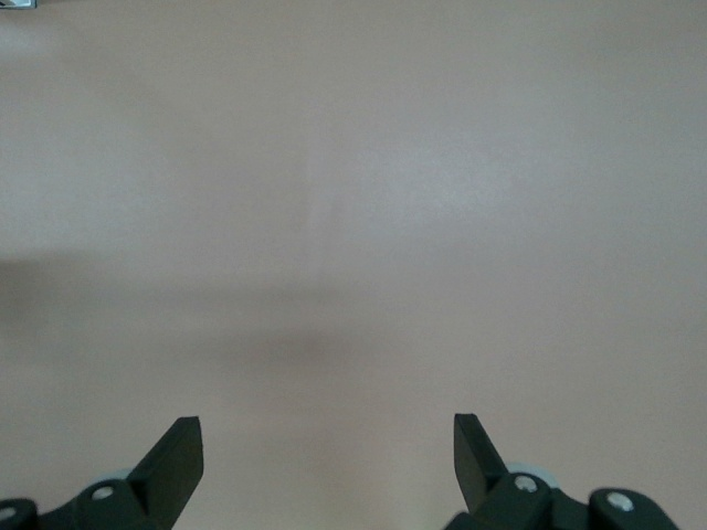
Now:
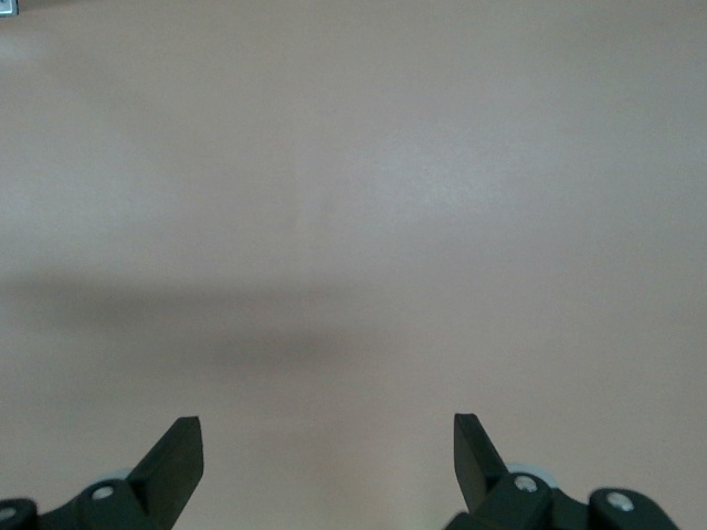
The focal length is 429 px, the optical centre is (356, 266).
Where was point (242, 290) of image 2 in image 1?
[250, 287]
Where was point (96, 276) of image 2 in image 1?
[105, 269]
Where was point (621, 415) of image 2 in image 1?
[622, 421]
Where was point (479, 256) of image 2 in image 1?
[487, 260]
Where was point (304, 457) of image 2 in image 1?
[307, 455]
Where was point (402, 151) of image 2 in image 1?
[414, 154]
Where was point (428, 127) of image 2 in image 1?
[440, 131]
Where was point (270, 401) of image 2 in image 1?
[274, 398]
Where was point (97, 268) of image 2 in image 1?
[106, 261]
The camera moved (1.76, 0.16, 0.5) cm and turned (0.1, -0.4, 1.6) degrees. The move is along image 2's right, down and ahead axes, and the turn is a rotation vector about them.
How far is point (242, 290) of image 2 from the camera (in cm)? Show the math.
In image 1: (250, 287)
Lens distortion: small
With the camera's turn undone = (250, 287) rotated by (-0.1, 0.4, -1.6) degrees = (254, 291)
Disparity in x = 254 - 242 = 12 px
Pixels from centre = 254 - 356 = -102 px
Depth = (focal length * move right - pixels from centre * move ahead) / disparity = (429 * 1.76 - (-102) * 0.5) / 12 = (755.04 - (-51)) / 12 = 806.04 / 12 = 67.2 cm
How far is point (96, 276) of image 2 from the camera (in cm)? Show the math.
In image 1: (105, 269)
Lens distortion: small
With the camera's turn undone = (105, 269) rotated by (-0.1, 0.4, -1.6) degrees = (109, 277)
Disparity in x = 109 - 96 = 13 px
Pixels from centre = 109 - 356 = -247 px
Depth = (focal length * move right - pixels from centre * move ahead) / disparity = (429 * 1.76 - (-247) * 0.5) / 13 = (755.04 - (-123.5)) / 13 = 878.54 / 13 = 67.6 cm
